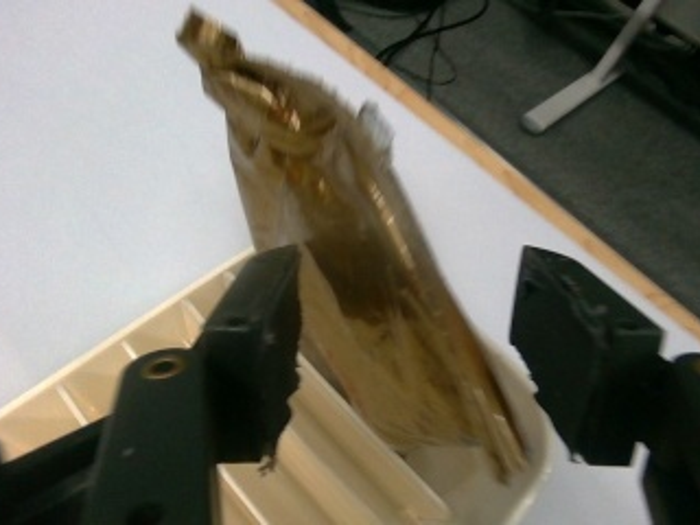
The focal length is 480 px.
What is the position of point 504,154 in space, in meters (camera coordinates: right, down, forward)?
(0.438, -0.307, 1.338)

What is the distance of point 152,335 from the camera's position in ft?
0.64

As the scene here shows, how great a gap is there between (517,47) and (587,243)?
1.52 metres

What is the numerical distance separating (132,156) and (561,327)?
28.9cm

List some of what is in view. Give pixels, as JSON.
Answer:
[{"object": "crinkled golden packet", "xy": [357, 263]}]

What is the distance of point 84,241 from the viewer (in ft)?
0.87

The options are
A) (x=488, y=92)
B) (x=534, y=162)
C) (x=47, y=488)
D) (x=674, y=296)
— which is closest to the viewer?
(x=47, y=488)

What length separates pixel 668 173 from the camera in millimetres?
1407

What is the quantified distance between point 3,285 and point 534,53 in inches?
68.20

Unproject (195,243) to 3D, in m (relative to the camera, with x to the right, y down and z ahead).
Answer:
(-0.088, -0.011, 0.274)

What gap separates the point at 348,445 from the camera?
0.570 feet

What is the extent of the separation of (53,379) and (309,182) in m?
0.15

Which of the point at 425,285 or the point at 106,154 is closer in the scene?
the point at 425,285

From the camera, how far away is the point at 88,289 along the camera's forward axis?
0.25 meters

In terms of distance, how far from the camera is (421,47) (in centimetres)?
152.1

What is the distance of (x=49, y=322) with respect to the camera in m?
0.24

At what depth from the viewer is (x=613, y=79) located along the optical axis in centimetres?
156.3

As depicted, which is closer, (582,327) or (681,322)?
(582,327)
